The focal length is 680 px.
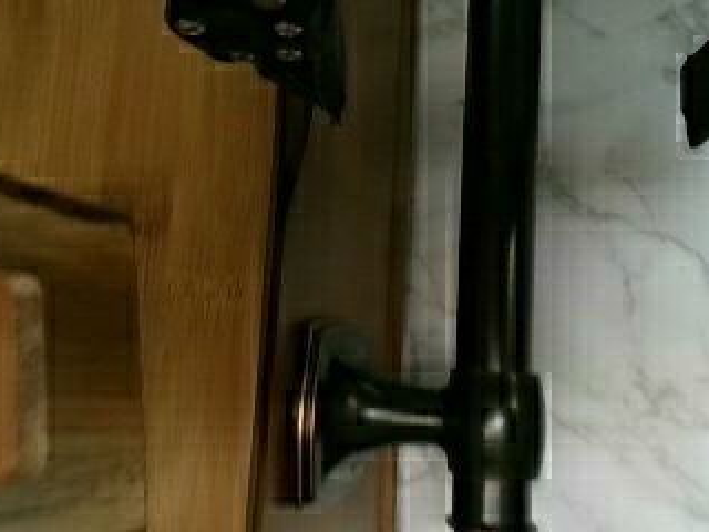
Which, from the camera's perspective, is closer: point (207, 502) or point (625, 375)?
point (207, 502)

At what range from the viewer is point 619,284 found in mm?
252

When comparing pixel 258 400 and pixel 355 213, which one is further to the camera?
pixel 355 213

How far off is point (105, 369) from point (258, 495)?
1.79 inches

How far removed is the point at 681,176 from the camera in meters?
0.250

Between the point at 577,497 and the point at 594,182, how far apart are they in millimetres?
117

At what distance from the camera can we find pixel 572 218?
0.262 metres

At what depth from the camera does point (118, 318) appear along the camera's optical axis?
16.5 cm

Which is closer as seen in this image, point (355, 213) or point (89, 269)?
point (89, 269)

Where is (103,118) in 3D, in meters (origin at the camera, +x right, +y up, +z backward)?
(-0.067, 0.039, -0.184)

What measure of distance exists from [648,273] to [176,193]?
172 mm

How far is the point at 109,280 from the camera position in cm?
16.5

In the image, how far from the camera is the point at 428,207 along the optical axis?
0.282m

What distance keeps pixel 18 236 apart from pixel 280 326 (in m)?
0.063

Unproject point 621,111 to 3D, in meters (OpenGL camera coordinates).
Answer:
(0.103, 0.059, -0.260)

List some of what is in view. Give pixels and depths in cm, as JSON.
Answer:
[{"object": "white marble counter", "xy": [672, 333], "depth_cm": 24.4}, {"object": "light-brown wooden cabinet", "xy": [207, 278], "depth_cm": 16.6}]

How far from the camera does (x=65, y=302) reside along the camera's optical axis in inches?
5.96

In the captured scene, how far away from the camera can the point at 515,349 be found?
0.183 meters
